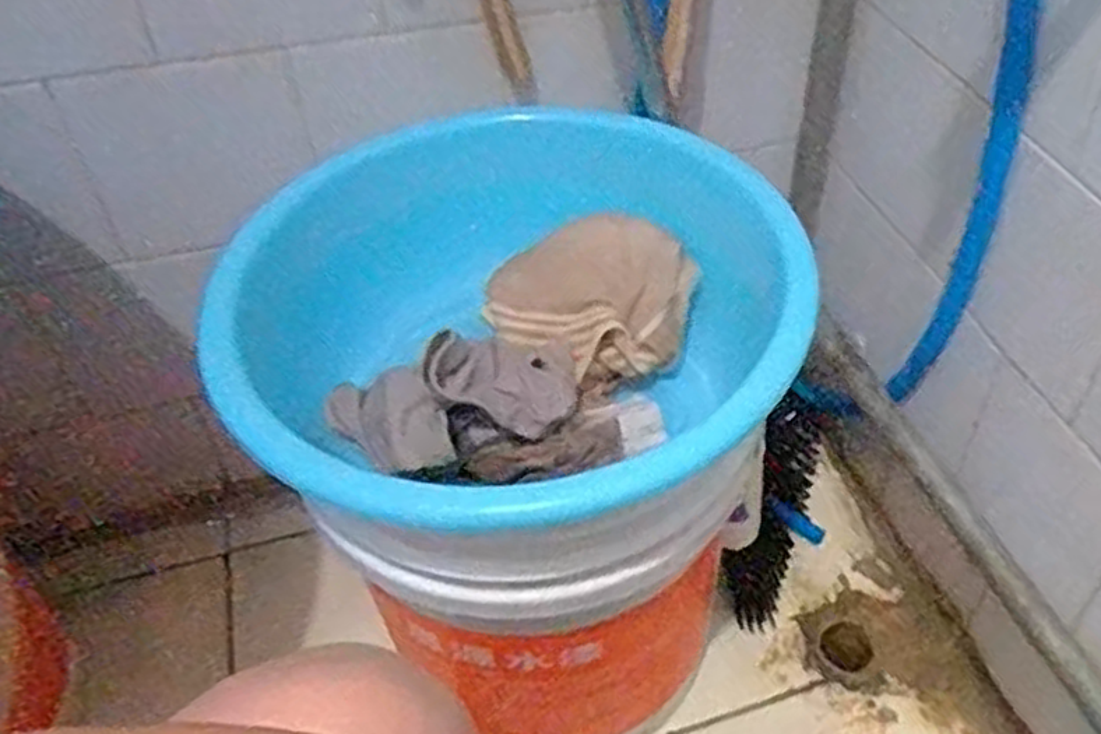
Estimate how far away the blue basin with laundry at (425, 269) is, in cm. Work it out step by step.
Edges: (198, 311), (819, 311)
Physical size ≈ 37.3 cm
Apparent size = 819 − 198 = 621 px
Focal length ≈ 950 px
Depth = focal length × physical size / apparent size = 950 × 37.3 / 621 = 57.1 cm
